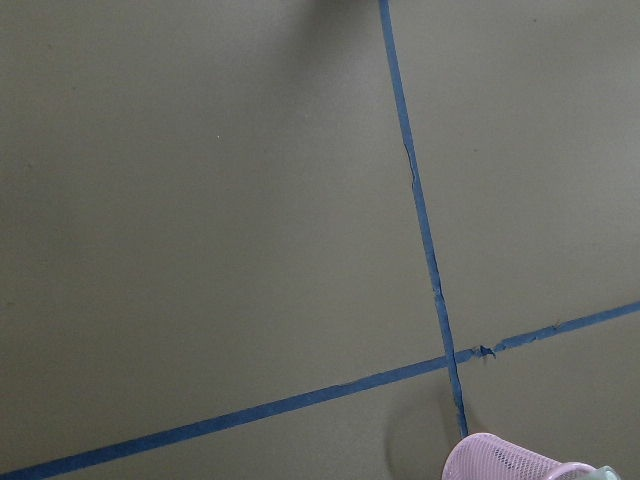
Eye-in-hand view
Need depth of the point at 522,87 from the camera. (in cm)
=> 47.9 centimetres
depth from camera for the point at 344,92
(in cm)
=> 40.4 centimetres
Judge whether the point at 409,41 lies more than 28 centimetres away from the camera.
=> yes
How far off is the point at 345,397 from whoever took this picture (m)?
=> 0.375 metres
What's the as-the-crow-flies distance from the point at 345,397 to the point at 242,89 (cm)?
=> 26.1 centimetres
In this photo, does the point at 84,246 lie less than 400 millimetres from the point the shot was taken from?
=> yes
